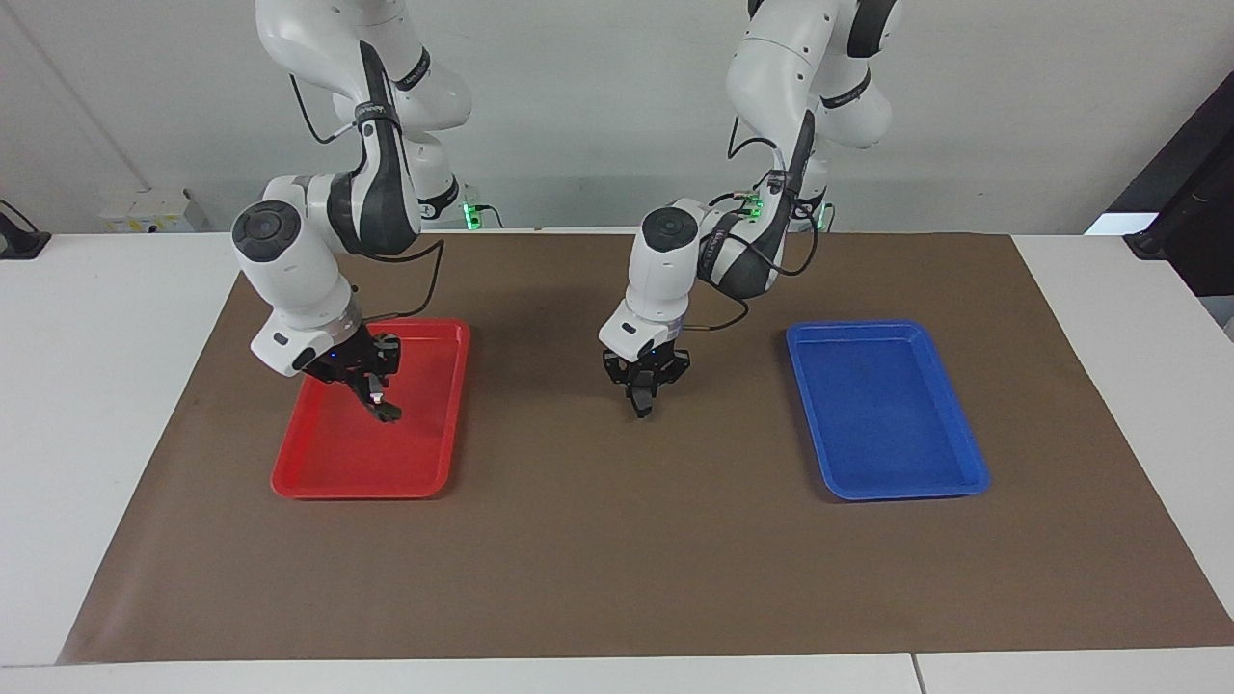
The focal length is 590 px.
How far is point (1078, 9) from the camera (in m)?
1.533
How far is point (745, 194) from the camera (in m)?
1.434
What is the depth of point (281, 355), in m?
0.697
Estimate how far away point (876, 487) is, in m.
0.909
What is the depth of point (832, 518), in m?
0.900
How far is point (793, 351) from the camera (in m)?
1.059
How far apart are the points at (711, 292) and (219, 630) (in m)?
0.938
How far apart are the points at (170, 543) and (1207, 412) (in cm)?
169.4
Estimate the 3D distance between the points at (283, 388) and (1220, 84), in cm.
263.5
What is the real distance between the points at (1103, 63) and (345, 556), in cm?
222.6
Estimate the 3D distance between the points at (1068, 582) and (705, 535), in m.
0.522
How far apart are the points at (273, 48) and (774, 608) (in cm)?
95.9
